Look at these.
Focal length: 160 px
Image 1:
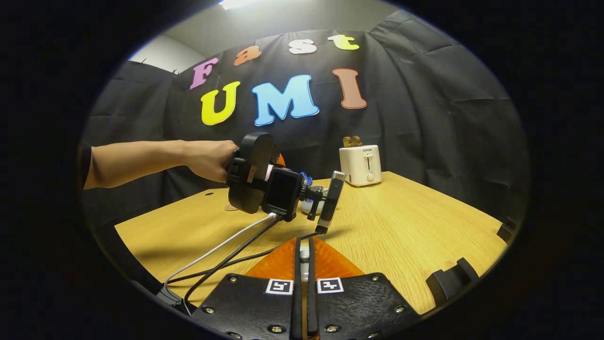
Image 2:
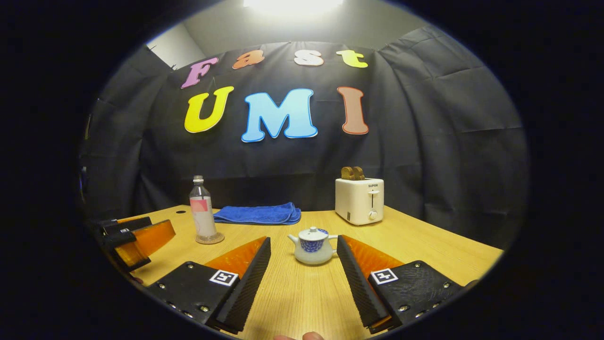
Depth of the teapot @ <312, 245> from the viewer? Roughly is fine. around 0.24m
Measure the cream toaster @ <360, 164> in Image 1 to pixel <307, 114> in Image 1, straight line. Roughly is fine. around 0.41m
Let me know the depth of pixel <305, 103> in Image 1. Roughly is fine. around 0.71m
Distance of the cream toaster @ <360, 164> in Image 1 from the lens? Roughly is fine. around 0.50m
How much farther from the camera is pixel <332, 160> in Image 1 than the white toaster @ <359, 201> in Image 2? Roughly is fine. 0.31m
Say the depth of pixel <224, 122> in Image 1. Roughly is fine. around 0.74m
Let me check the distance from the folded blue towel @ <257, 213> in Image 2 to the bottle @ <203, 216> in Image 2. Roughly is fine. around 0.25m
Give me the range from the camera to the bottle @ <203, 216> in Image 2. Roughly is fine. around 0.30m
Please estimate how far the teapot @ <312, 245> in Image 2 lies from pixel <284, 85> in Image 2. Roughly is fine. around 0.80m
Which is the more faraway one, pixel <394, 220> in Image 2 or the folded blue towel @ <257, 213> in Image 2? the folded blue towel @ <257, 213> in Image 2
